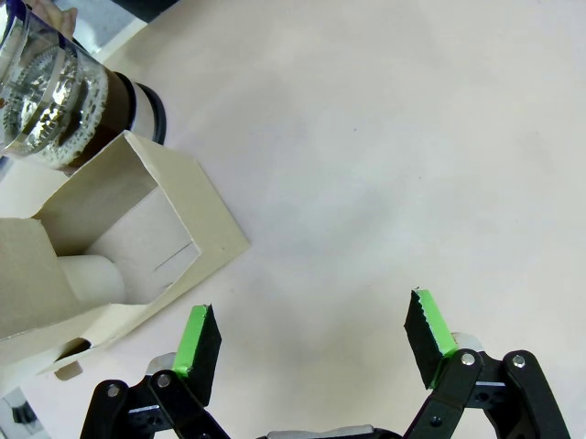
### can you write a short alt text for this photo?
a gripper with green-tipped fingers hovers over a pale table near an open cardboard box and a clear container of dark liquid.

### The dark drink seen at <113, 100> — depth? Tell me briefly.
I'd say 189 millimeters.

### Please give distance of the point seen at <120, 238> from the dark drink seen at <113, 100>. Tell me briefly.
Somewhere around 119 millimeters.

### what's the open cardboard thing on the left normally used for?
it's a box, normally used for holding or packing things.

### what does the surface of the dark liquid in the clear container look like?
foamy, with pale bubbles

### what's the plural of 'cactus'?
cacti or cactuses

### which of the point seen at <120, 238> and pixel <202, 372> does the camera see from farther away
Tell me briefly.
The point seen at <120, 238> is more distant.

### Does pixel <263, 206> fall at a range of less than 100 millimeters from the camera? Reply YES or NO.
NO.

